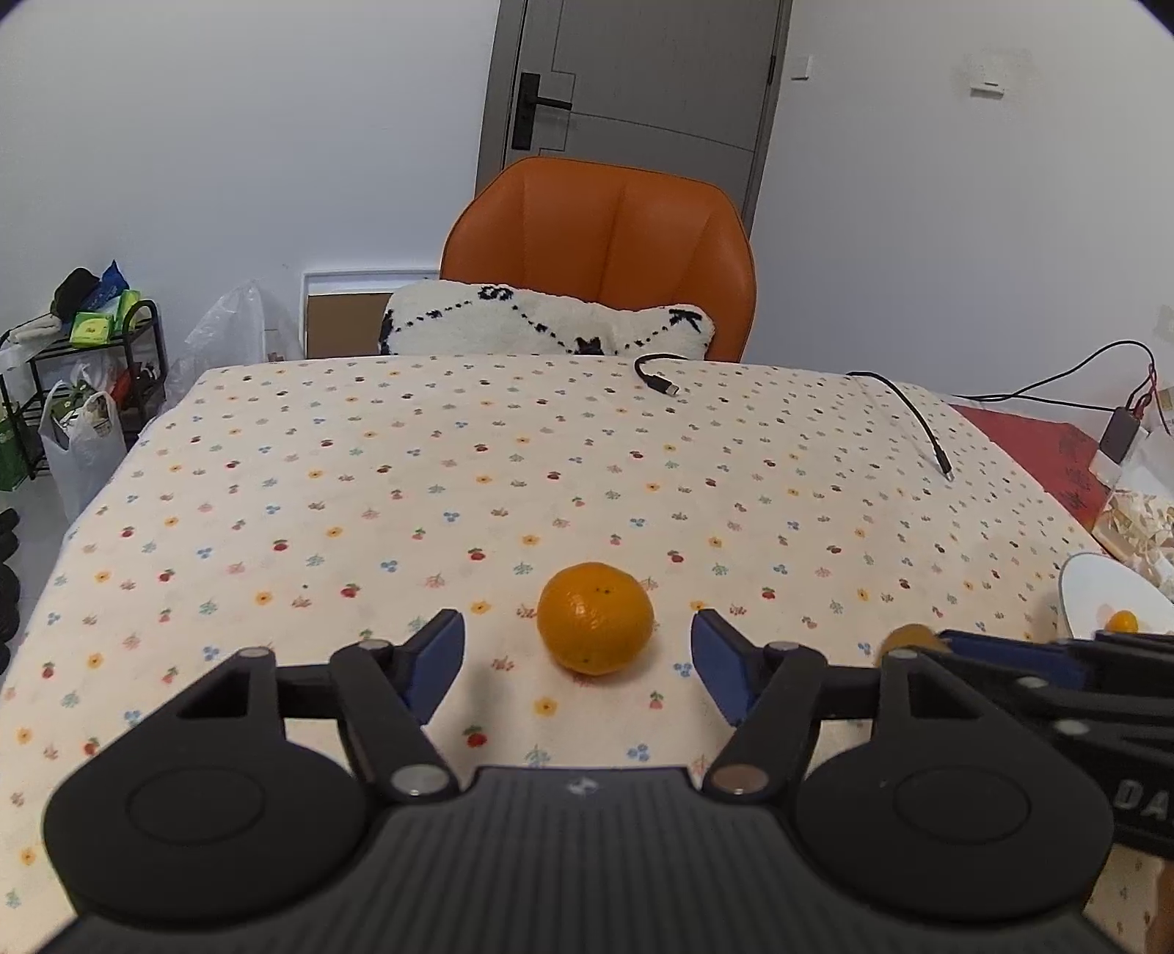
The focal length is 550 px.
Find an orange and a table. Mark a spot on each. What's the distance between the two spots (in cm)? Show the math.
Orange: at (594, 616), depth ≈ 17.1 cm
Table: at (367, 470), depth ≈ 26.6 cm
Offset in the image plane ≈ 12.5 cm
Depth offset = 26.6 − 17.1 = 9.5 cm
Straight-line distance = √(offset in the image plane² + depth offset²) = √(12.5² + 9.5²) = 15.7 cm
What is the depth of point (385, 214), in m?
1.316
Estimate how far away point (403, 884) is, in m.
0.041
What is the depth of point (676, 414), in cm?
36.5
